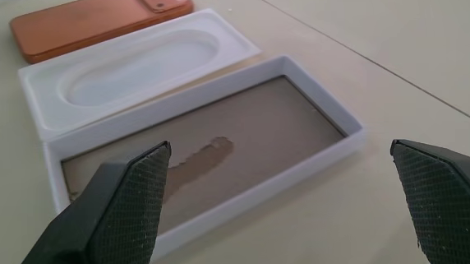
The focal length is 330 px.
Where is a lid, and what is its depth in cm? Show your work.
Position in the image: (80, 87)
Endpoints: (29, 106), (233, 28)
Span in the image = sqrt((233 - 29)^2 + (106 - 28)^2) = 218 px
Real span ≈ 18.4 cm
Depth = focal length * real span / span in the image = 330 * 18.4 / 218 = 27.9 cm
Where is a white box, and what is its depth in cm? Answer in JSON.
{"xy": [96, 135], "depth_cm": 21.9}
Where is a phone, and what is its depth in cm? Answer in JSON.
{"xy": [52, 32], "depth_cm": 29.7}
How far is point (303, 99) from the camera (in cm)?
24.8
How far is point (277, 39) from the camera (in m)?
0.313
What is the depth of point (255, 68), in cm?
25.8
